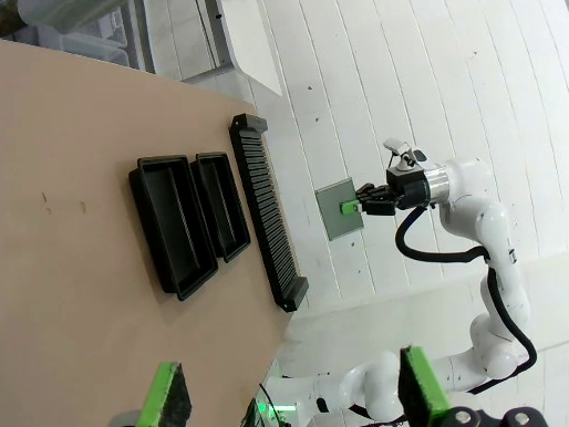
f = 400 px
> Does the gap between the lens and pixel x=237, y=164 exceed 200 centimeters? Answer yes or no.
no
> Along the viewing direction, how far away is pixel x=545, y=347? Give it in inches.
73.7 inches
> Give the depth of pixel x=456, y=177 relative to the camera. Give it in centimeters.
77.7 centimeters
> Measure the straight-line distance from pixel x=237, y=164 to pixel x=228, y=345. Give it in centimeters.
41.2 centimeters
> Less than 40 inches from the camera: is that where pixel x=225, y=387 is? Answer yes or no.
yes
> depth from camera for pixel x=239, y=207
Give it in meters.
0.775 meters
